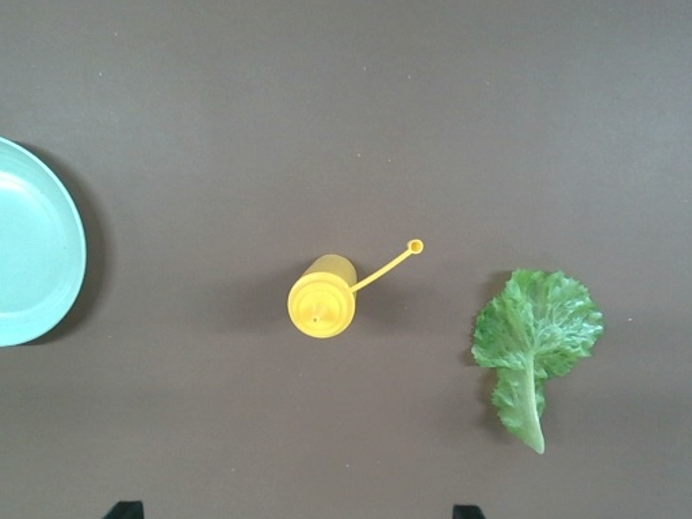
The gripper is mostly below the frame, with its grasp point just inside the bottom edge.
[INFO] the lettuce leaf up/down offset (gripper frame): 23 millimeters up
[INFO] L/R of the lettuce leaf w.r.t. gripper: right
